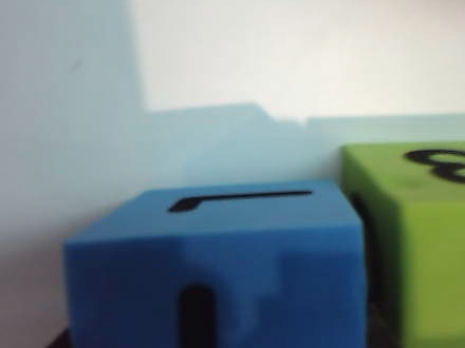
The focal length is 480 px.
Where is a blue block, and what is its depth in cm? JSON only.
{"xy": [234, 276], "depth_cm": 7.3}
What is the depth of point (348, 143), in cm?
14.0
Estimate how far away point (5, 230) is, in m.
0.135
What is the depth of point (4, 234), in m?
0.135
